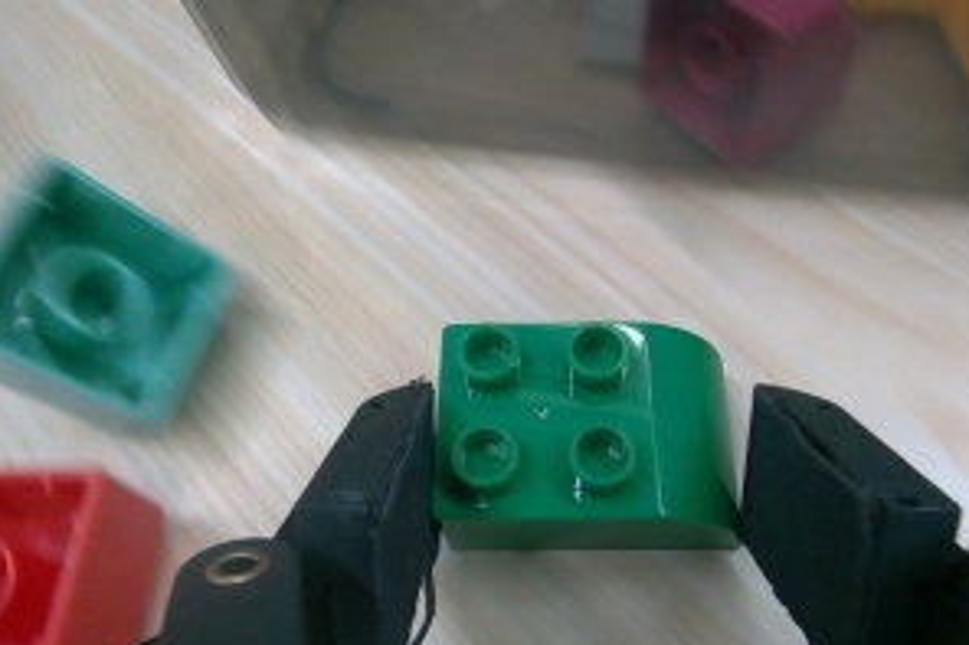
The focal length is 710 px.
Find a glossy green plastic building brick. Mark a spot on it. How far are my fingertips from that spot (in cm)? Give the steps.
Where the fingertips would meet: at (588, 433), depth ≈ 11.2 cm
Glossy green plastic building brick: at (76, 306), depth ≈ 12.3 cm
Forward = object depth - fingertip depth = 12.3 - 11.2 = 1.1 cm
Right of the fingertips ≈ -8.8 cm
Down from the fingertips ≈ -2.1 cm
Total distance = √(forward² + right² + down²) = √(1.1² + (-8.8)² + (-2.1)²) = 9.1 cm
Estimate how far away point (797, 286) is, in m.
0.14
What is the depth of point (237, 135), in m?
0.16
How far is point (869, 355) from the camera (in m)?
0.13
